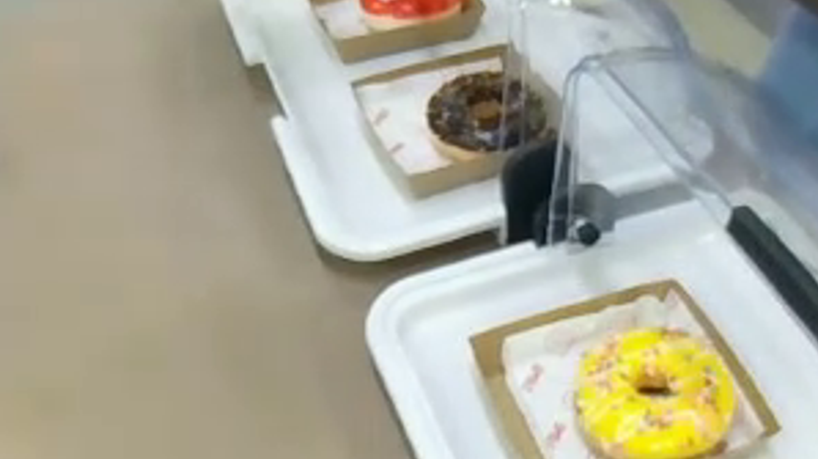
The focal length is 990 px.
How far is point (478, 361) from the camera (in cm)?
58.9
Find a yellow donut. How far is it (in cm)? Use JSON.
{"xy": [654, 388], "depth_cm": 56.0}
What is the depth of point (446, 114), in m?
0.74
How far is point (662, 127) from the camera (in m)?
0.46
